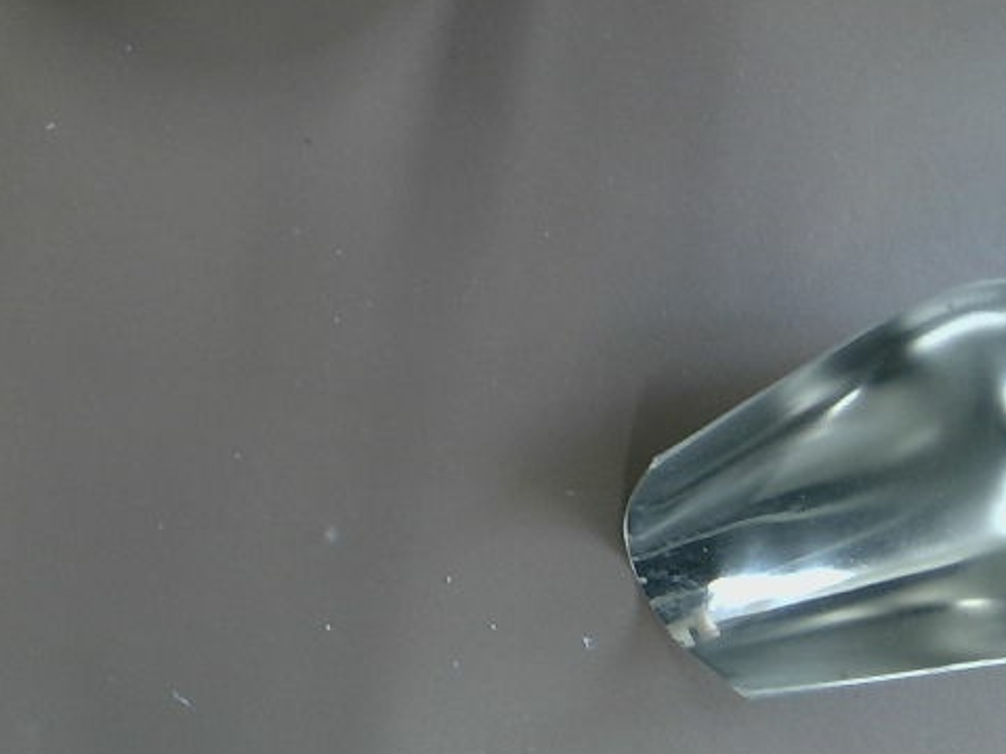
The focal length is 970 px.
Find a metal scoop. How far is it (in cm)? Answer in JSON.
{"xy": [893, 492], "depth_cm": 26.4}
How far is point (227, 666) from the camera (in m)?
0.284
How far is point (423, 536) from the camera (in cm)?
28.7
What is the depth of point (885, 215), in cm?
29.4
